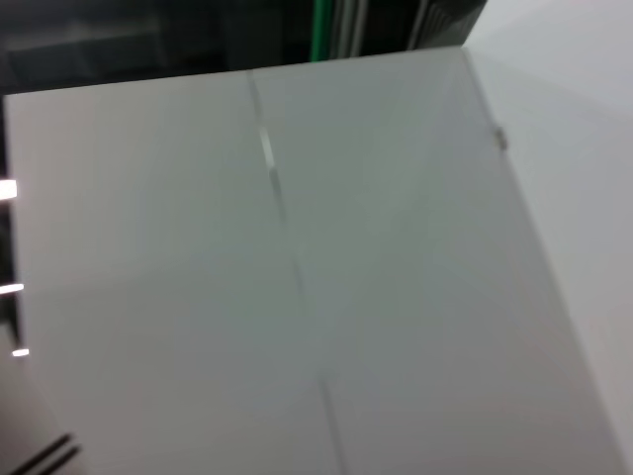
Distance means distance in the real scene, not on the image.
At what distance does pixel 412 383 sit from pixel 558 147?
15.91 inches

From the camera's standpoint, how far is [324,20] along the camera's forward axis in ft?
9.066

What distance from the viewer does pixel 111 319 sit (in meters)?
0.837

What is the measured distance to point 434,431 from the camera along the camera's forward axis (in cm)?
85.6

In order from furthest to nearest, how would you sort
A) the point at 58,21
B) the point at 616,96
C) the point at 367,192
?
the point at 58,21 > the point at 367,192 > the point at 616,96

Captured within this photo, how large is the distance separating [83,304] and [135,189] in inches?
7.17

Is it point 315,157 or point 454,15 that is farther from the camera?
point 454,15

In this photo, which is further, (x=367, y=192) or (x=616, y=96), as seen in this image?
(x=367, y=192)

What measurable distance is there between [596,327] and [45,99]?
35.20 inches

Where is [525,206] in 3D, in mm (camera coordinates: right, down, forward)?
(328, -53, 975)

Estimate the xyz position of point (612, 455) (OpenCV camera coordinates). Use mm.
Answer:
(413, 309, 861)

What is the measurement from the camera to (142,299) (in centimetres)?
84.9

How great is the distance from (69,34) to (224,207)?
2229mm

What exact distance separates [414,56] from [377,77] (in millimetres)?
86

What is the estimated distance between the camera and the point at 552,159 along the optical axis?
898 millimetres

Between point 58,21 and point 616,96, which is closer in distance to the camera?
point 616,96

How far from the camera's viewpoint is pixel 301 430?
2.731 ft

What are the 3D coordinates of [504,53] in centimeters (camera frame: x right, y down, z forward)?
(29.5, -30.1, 98.1)

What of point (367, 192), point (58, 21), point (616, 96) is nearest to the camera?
point (616, 96)

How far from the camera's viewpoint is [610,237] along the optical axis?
0.809m

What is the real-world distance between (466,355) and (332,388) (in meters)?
0.206

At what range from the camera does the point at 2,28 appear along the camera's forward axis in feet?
8.468

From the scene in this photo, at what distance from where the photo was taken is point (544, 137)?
90.9 cm
